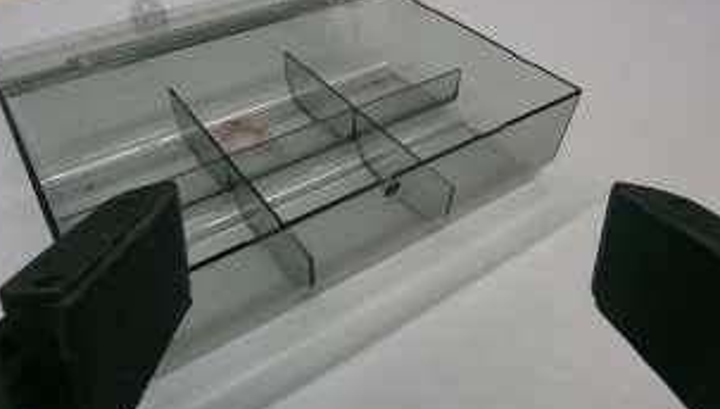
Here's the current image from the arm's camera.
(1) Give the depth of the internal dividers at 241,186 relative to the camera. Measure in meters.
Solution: Its depth is about 0.194 meters.
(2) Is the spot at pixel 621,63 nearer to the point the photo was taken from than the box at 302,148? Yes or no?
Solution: no
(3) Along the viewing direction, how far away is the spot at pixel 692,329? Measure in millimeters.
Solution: That's 78 millimeters.
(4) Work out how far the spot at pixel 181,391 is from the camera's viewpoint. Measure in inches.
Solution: It's 6.1 inches away.
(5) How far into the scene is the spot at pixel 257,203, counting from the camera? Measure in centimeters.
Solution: Looks like 18.5 centimeters.
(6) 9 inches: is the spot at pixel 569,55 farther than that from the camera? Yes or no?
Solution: yes
